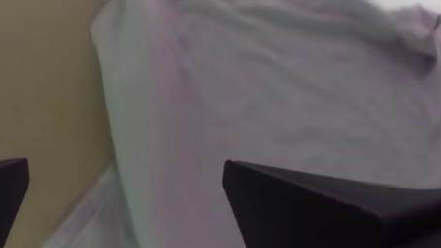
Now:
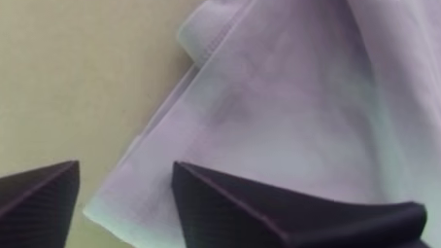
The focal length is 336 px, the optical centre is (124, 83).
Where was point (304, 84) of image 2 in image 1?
out of view
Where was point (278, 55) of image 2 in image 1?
out of view
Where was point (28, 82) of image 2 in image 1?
out of view
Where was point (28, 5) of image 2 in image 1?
out of view
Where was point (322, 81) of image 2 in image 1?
out of view
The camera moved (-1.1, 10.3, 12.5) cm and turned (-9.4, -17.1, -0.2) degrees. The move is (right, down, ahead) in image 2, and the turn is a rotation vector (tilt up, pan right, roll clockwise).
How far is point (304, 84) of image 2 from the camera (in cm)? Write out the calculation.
In image 1: out of view, so can't triangulate
Estimated depth ~ 12.6 cm
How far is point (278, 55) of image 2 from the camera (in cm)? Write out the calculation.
In image 1: out of view, so can't triangulate
Estimated depth ~ 13.0 cm
